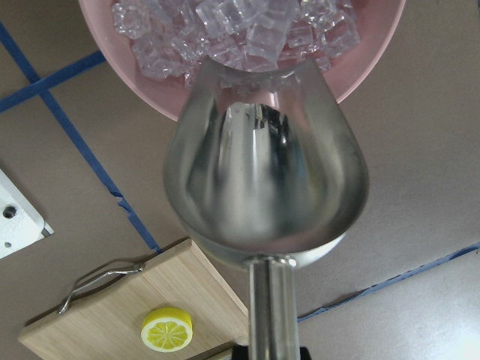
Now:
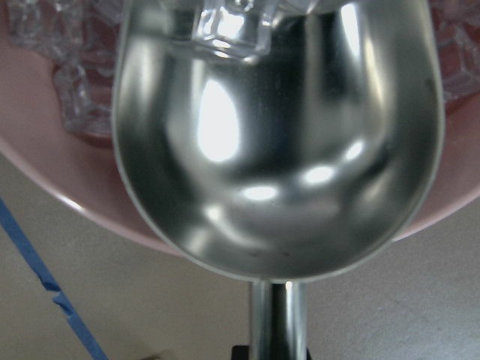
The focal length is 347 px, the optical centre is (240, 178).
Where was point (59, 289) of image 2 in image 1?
[122, 196]
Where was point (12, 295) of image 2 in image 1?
[90, 203]
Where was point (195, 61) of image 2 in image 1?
[217, 49]
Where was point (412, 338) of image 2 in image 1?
hidden
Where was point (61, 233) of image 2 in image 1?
[122, 158]
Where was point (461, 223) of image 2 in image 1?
[373, 133]
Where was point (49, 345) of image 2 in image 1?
[116, 236]
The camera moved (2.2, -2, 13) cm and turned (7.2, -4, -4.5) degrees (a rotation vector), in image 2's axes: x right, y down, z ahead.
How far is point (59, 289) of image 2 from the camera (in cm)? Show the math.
Same point in image 1: (122, 196)
Lens distortion: small
With the camera's turn undone = (122, 196) rotated by (-7.2, 4, 4.5) degrees = (144, 231)
Shift in x = 144 - 59 = 85 px
Pixels from centre = 144 - 240 = -96 px
Depth = (focal length * move right - pixels from centre * move ahead) / shift = (347 * 2.2 - (-96) * 13) / 85 = (763.4 - (-1248)) / 85 = 2011.4 / 85 = 23.7 cm
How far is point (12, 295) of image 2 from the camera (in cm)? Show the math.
Same point in image 1: (90, 203)
Lens distortion: small
With the camera's turn undone = (90, 203) rotated by (-7.2, 4, 4.5) degrees = (113, 235)
Shift in x = 113 - 12 = 101 px
Pixels from centre = 113 - 240 = -127 px
Depth = (focal length * move right - pixels from centre * move ahead) / shift = (347 * 2.2 - (-127) * 13) / 101 = (763.4 - (-1651)) / 101 = 2414.4 / 101 = 23.9 cm
